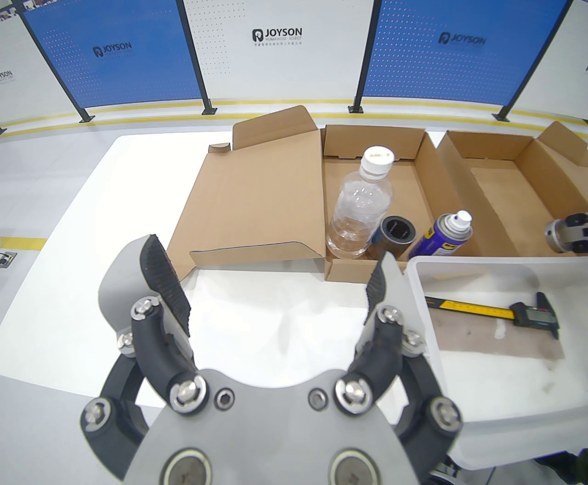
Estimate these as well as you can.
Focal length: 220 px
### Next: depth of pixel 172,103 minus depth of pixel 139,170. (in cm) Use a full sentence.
The depth gap between pixel 139,170 and the farther pixel 172,103 is 173.6 centimeters.

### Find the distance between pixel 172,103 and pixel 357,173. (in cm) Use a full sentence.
Pixel 172,103 and pixel 357,173 are 272.2 centimeters apart.

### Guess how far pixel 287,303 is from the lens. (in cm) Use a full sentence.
The distance from the camera to pixel 287,303 is 33.2 centimeters.

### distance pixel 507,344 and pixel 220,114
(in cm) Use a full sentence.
A straight line from pixel 507,344 to pixel 220,114 would be 255.2 centimeters long.

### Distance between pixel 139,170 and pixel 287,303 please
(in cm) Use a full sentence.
Between pixel 139,170 and pixel 287,303, the distance is 47.0 centimeters.

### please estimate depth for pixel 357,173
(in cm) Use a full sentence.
By my estimate, pixel 357,173 is 26.0 centimeters from the camera.

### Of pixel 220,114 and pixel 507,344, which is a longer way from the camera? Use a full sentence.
Looking at pixel 220,114 and pixel 507,344, the one further back is pixel 220,114.

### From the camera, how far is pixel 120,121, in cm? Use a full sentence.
Relative to the camera, pixel 120,121 sits at a depth of 221.2 centimeters.

